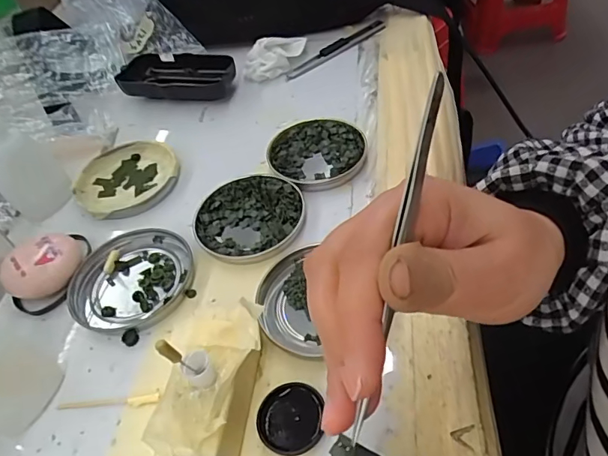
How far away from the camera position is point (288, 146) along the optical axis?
15.57 inches

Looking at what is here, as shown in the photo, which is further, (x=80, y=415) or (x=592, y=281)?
(x=80, y=415)

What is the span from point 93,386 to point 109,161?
0.663 ft

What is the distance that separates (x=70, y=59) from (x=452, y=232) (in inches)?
18.27

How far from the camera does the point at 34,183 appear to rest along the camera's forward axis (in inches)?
15.23

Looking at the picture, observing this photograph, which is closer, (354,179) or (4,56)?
(354,179)

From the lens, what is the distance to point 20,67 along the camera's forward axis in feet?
1.601

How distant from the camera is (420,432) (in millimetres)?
240

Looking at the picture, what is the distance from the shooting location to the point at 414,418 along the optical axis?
24.5cm

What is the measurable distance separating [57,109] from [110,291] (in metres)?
0.231

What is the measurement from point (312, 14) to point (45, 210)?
335mm

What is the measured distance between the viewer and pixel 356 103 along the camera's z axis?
0.431 m

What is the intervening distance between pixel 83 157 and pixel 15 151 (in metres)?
0.088

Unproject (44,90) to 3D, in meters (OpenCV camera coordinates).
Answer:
(-0.241, -0.130, 0.478)

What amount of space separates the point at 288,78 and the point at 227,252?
217 mm

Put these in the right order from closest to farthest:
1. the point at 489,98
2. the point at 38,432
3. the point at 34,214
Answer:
the point at 38,432
the point at 34,214
the point at 489,98

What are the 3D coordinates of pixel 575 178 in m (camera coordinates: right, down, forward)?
(0.131, -0.024, 0.215)

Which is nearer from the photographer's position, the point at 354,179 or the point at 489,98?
the point at 354,179

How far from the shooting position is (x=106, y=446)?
0.880 feet

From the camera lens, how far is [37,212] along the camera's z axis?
0.397m

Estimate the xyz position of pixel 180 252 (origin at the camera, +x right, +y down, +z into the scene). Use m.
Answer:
(-0.085, 0.017, 0.348)

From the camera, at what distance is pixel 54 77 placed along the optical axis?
19.11 inches

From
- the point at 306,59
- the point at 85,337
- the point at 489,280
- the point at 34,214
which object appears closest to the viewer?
the point at 489,280
